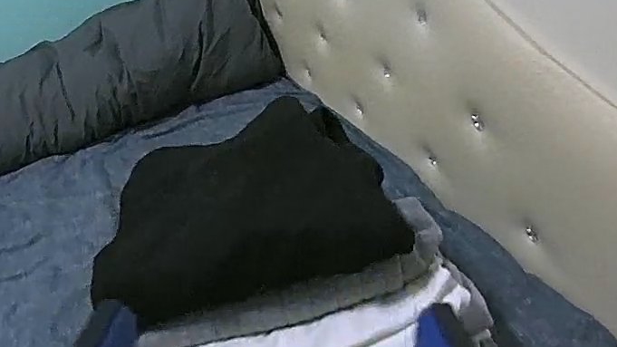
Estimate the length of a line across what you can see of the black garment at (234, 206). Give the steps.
Real span ≈ 21.5 cm
Edges: (113, 238), (379, 168)
Span in the image = √((379 - 113)² + (238 - 168)²) = 275 px
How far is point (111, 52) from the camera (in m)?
1.084
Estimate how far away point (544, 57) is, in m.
0.469
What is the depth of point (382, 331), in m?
0.384
